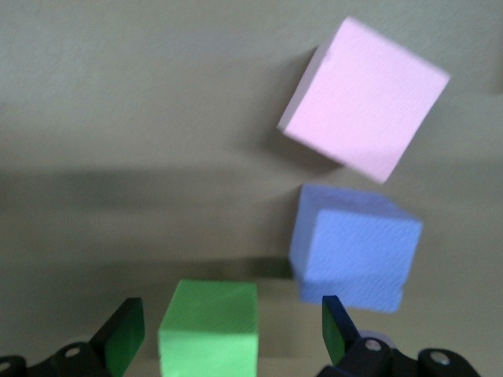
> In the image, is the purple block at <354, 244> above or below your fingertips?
above
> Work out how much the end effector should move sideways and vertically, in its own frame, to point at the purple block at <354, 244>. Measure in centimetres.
6.7 centimetres to the right, then 2.9 centimetres up
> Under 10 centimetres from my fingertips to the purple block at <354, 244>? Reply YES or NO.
YES
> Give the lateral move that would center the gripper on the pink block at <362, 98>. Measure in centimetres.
6.3 centimetres to the right
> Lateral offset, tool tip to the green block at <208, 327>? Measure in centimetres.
1.5 centimetres to the left
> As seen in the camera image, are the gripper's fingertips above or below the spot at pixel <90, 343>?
above
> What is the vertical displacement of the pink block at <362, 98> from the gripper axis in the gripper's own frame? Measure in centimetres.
10.5 centimetres up
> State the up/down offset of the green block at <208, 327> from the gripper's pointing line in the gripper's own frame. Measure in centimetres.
2.1 centimetres down
